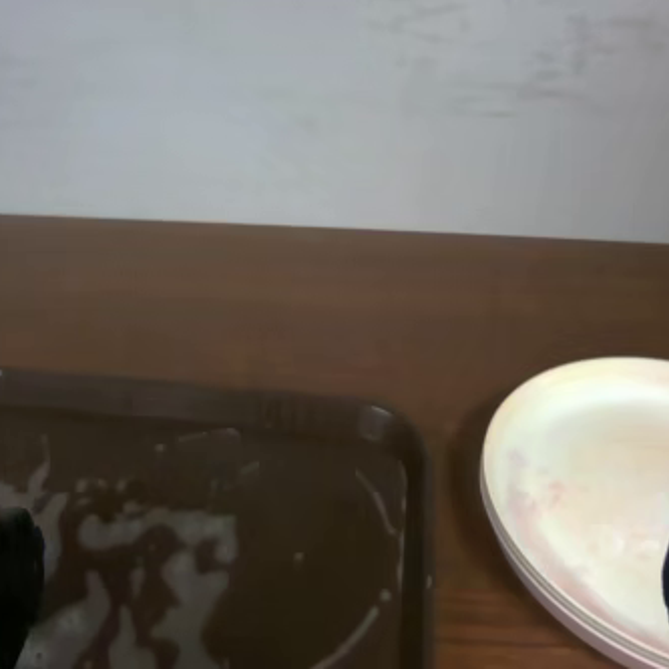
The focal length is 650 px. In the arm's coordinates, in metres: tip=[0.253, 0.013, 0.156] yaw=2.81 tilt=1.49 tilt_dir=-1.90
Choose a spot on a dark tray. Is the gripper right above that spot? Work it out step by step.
Dark tray: pixel (408, 489)
Where the gripper would land: below the picture
Offset right in the picture ≈ 0.031 m
Offset up in the picture ≈ 0.179 m
Picture right, in the arm's axes = (cos(yaw), sin(yaw)) = (cos(2.81), sin(2.81)) = (-0.946, 0.326)
Picture up, in the arm's axes = (-sin(yaw), cos(yaw)) = (-0.326, -0.946)
Move = offset right * picture right + offset up * picture up = 0.031 * (-0.946, 0.326) + 0.179 * (-0.326, -0.946) = (-0.088, -0.159) m
Goal = tip + move = (0.253, 0.013) + (-0.088, -0.159) = (0.165, -0.146) m
Length of the move = sqrt((-0.088)^2 + (-0.159)^2) = 0.182 m
Lined up (within 0.02 m)? 0.182 >= 0.02, so no
